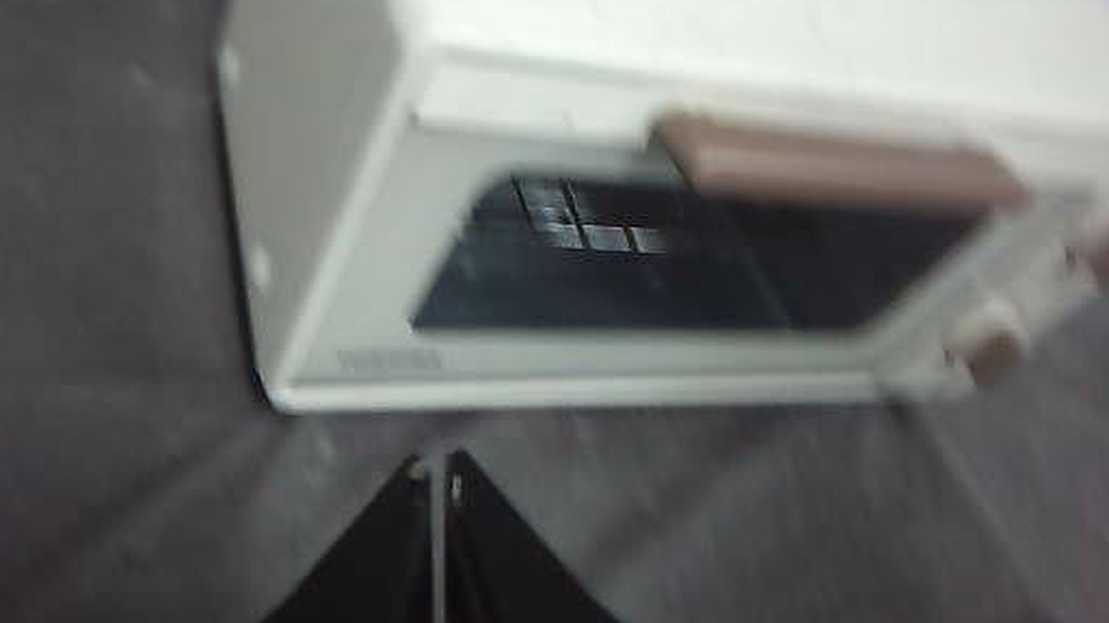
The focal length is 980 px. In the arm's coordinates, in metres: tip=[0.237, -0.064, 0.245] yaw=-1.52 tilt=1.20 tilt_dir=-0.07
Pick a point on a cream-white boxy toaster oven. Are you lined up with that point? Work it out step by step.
Cream-white boxy toaster oven: at (628, 96)
Going straight down, the gripper lands: below the picture
Gap right in the picture ≈ 0.065 m
Gap up in the picture ≈ 0.154 m
Picture right, in the arm's axes = (cos(yaw), sin(yaw)) = (cos(-1.52), sin(-1.52)) = (0.051, -0.999)
Picture up, in the arm's axes = (-sin(yaw), cos(yaw)) = (0.999, 0.051)
Move = gap right * picture right + gap up * picture up = 0.065 * (0.051, -0.999) + 0.154 * (0.999, 0.051) = (0.157, -0.057) m
Goal = tip + move = (0.237, -0.064) + (0.157, -0.057) = (0.394, -0.121) m
Distance to move = sqrt(0.157^2 + (-0.057)^2) = 0.167 m
Lined up (within 0.02 m)? 0.167 >= 0.02, so no
